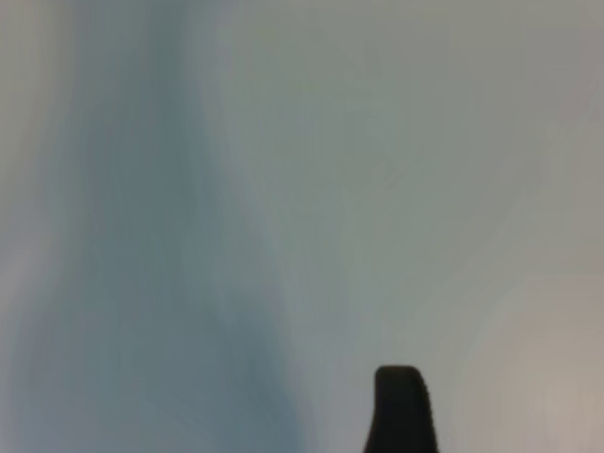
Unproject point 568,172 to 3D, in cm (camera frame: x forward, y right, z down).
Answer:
(24.8, 10.6, -2.2)

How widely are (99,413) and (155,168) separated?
124 mm

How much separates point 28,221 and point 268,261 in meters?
0.10

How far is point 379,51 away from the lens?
0.25 metres

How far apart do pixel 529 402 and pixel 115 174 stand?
20.6 cm

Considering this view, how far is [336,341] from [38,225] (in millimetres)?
139

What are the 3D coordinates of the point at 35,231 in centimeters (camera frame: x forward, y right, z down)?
(27.3, -11.6, 0.2)

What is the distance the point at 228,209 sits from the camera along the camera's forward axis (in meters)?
0.26

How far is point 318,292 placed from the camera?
272 mm

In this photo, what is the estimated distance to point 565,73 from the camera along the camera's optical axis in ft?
0.79

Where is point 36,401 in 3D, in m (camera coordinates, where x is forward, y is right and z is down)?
(0.300, -0.125, 0.082)

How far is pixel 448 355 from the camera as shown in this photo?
0.910ft

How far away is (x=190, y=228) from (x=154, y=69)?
2.67 inches

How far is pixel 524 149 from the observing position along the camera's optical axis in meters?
0.25

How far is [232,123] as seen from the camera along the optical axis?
0.827 feet

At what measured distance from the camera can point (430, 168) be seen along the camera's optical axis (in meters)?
0.25

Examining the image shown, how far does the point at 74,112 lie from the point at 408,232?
0.15 meters

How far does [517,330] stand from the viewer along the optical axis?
0.889 feet
